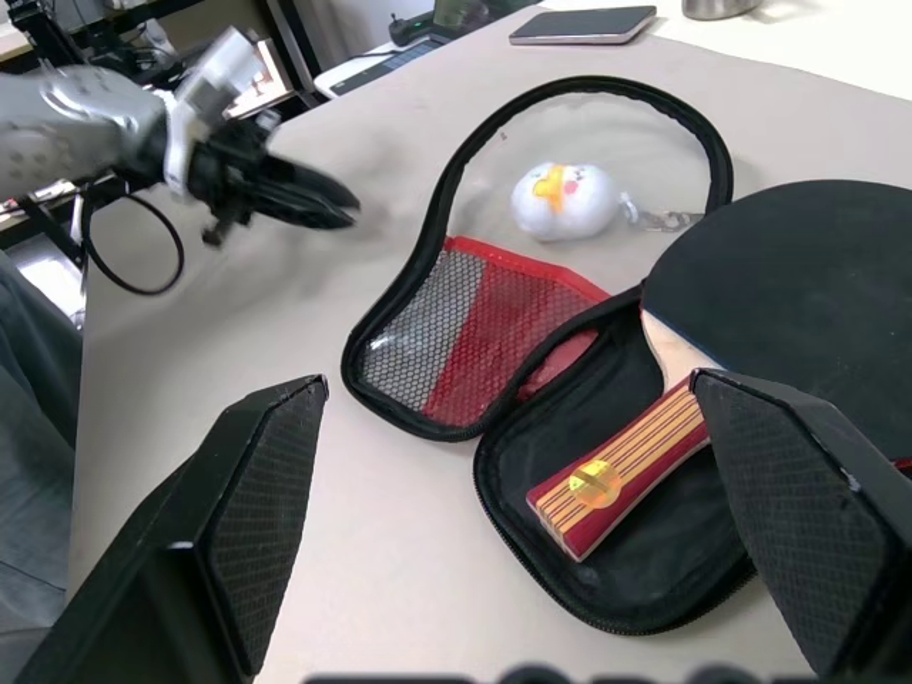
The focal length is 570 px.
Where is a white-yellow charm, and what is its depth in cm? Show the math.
Location: (562, 203)
Opposite edges: (513, 205), (625, 195)
Size in the image = √((625 - 513)² + (205 - 195)²) = 112 px
True size ≈ 6.7 cm
Depth = focal length · true size / size in the image = 570 · 6.7 / 112 = 34.1 cm
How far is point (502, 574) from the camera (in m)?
0.228
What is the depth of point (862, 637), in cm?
6.3
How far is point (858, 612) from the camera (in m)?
0.063
